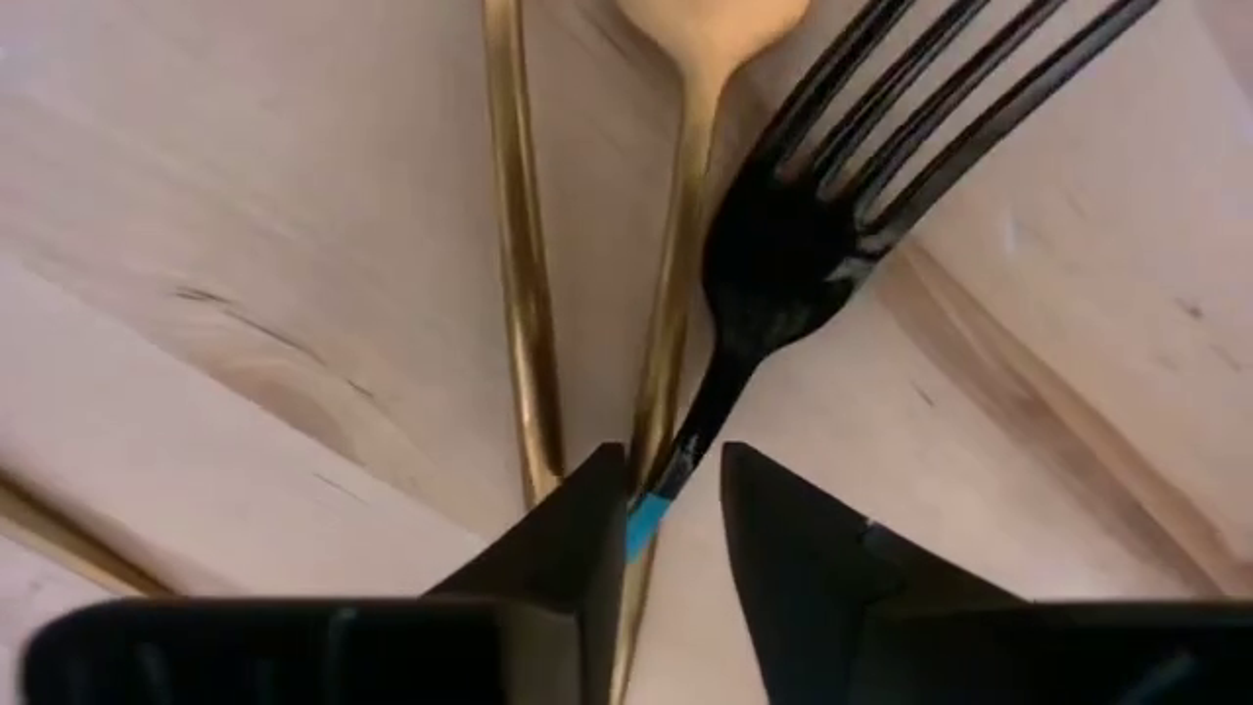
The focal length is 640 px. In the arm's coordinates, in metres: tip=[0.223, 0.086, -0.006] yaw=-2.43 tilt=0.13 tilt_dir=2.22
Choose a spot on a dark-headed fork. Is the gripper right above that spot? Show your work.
Dark-headed fork: pixel (784, 235)
Spot straight below the gripper: (681, 454)
Gap right in the image: about 0.013 m
Gap up in the image: about 0.040 m
Image right, in the arm's axes = (cos(yaw), sin(yaw)) = (cos(-2.43), sin(-2.43)) = (-0.757, -0.653)
Image up, in the arm's axes = (-sin(yaw), cos(yaw)) = (0.653, -0.757)
Move = gap right * image right + gap up * image up = 0.013 * (-0.757, -0.653) + 0.040 * (0.653, -0.757) = (0.016, -0.039) m
Target = tip + move = (0.223, 0.086) + (0.016, -0.039) = (0.239, 0.047) m
Length of the move = sqrt(0.016^2 + (-0.039)^2) = 0.042 m
Lined up (within 0.02 m)? 0.042 >= 0.02, so no
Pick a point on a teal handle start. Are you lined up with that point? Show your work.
Teal handle start: pixel (647, 521)
Spot straight below the gripper: (681, 454)
Gap right in the image: about -0.006 m
Gap up in the image: about -0.015 m
Image right, in the arm's axes = (cos(yaw), sin(yaw)) = (cos(-2.43), sin(-2.43)) = (-0.757, -0.653)
Image up, in the arm's axes = (-sin(yaw), cos(yaw)) = (0.653, -0.757)
Move = gap right * image right + gap up * image up = -0.006 * (-0.757, -0.653) + (-0.015) * (0.653, -0.757) = (-0.005, 0.015) m
Target = tip + move = (0.223, 0.086) + (-0.005, 0.015) = (0.218, 0.101) m
Length of the move = sqrt((-0.005)^2 + 0.015^2) = 0.016 m
Lined up (within 0.02 m)? 0.016 < 0.02, so yes
